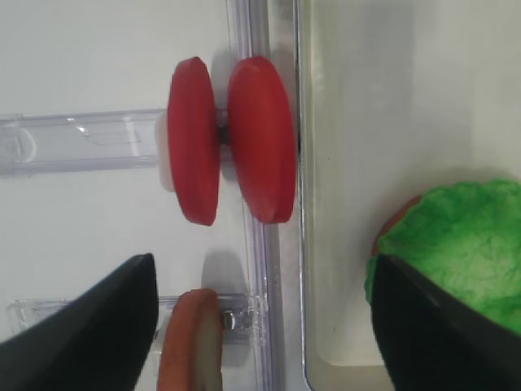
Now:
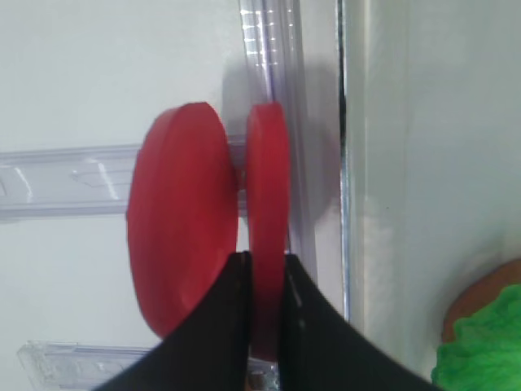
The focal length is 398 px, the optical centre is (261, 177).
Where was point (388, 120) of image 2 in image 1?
[327, 89]
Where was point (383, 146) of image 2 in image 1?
[324, 109]
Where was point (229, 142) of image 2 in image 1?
[215, 106]
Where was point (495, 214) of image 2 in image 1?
[401, 159]
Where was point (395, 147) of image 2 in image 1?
[332, 109]
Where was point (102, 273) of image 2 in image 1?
[99, 224]
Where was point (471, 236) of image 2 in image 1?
[387, 177]
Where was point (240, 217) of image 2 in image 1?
[221, 169]
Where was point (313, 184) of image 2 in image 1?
hidden
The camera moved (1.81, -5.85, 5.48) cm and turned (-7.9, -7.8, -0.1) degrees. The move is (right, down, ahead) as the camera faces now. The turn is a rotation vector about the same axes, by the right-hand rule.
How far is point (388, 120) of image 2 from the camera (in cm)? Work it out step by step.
Match in image 1: (327, 89)
Lens distortion: small
Corrected for the turn = (327, 89) rotated by (7.9, 7.8, 0.1) degrees = (389, 25)
Disparity in y = 25 − 120 = -95 px
Pixels from centre = 25 − 177 = -152 px
Depth = (focal length × move down − pixels from centre × move ahead) ÷ disparity = (398 × (-5.85) − (-152) × 5.48) ÷ (-95) = (-2328.3 − (-832.96)) ÷ (-95) = -1495.34 ÷ (-95) = 15.7 cm
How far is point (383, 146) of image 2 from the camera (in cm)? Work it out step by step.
Match in image 1: (324, 109)
Lens distortion: small
Corrected for the turn = (324, 109) rotated by (7.9, 7.8, 0.1) degrees = (385, 48)
Disparity in y = 48 − 146 = -98 px
Pixels from centre = 48 − 177 = -129 px
Depth = (focal length × move down − pixels from centre × move ahead) ÷ disparity = (398 × (-5.85) − (-129) × 5.48) ÷ (-98) = (-2328.3 − (-706.92)) ÷ (-98) = -1621.38 ÷ (-98) = 16.5 cm
